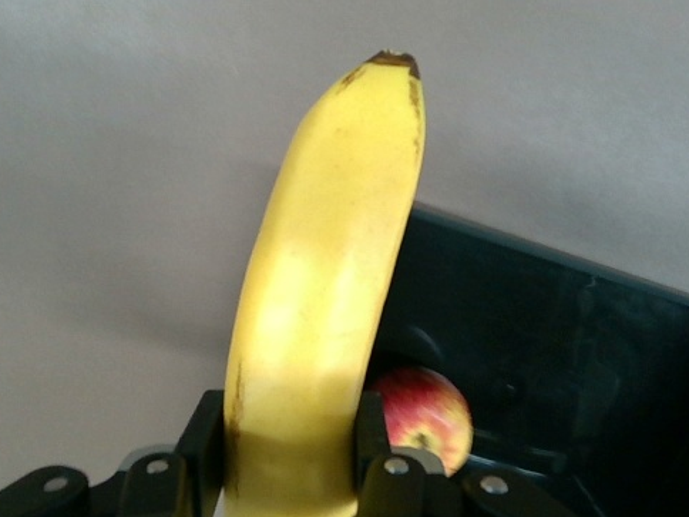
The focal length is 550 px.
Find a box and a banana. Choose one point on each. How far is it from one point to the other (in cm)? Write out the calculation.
Box: at (605, 355), depth ≈ 40.7 cm
Banana: at (321, 298), depth ≈ 13.5 cm
Gap in the image plane ≈ 22.2 cm
Depth gap = 40.7 − 13.5 = 27.2 cm
Total distance = √(gap in the image plane² + depth gap²) = √(22.2² + 27.2²) = 35.1 cm
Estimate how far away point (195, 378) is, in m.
0.41
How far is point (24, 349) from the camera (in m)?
0.41
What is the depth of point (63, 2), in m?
0.35
